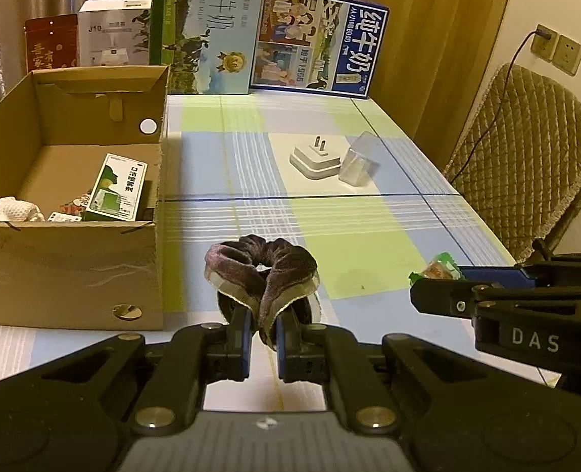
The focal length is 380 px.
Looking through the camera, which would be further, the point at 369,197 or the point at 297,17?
the point at 297,17

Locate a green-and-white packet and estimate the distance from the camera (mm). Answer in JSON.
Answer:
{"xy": [117, 194], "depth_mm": 393}

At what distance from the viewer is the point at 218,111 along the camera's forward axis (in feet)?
2.175

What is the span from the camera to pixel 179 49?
625 millimetres

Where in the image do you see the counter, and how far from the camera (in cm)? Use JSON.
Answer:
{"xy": [377, 246], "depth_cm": 47.3}

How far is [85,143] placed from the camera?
20.09 inches

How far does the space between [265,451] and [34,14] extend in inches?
70.49

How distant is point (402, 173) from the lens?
0.619m

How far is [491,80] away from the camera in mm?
985

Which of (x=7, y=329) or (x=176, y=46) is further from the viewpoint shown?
(x=176, y=46)

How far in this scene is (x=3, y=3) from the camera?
99.2 cm

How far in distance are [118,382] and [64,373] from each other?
0.014 m

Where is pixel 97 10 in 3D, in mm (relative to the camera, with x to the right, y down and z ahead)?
(-337, -397, 515)

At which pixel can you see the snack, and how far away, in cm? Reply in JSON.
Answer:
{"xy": [440, 269], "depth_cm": 20.1}

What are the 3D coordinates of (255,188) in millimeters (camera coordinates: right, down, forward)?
(-48, -66, 517)

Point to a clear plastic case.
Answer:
[358, 161]

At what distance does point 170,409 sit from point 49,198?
464 millimetres

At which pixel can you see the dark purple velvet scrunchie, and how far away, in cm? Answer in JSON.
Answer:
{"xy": [261, 270], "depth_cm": 15.5}

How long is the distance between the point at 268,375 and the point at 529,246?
32.98 inches

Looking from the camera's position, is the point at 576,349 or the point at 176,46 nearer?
the point at 576,349

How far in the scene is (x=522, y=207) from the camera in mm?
871

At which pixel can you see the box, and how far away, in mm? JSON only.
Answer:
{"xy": [44, 261], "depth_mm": 236}

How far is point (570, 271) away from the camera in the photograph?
15.3cm
